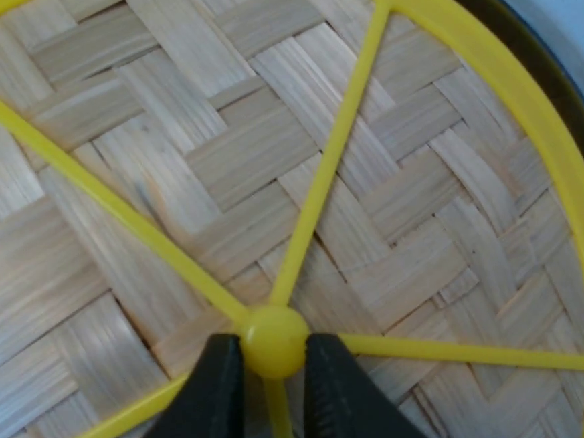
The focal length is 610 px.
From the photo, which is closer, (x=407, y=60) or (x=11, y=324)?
(x=11, y=324)

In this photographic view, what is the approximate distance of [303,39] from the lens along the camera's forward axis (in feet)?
0.499

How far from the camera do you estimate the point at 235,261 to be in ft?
0.411

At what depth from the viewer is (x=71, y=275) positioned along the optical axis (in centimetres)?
11.6

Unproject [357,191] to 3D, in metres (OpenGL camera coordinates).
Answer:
(0.015, 0.006, -0.139)

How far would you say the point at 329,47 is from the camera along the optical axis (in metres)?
0.153

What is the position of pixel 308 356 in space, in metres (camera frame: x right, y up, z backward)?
(0.003, -0.024, -0.108)

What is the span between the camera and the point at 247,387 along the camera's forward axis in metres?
0.116

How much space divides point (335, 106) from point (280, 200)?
1.13 inches

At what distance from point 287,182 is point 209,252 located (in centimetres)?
2.5

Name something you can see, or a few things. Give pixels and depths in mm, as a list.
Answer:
- small yellow knob [275, 351]: 113 mm

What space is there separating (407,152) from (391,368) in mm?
52

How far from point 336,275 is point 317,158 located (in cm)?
2.8

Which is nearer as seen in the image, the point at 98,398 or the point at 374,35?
the point at 98,398

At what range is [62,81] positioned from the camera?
0.433ft

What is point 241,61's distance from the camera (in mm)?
145

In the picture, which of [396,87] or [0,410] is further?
[396,87]

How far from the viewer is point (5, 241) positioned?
0.382ft
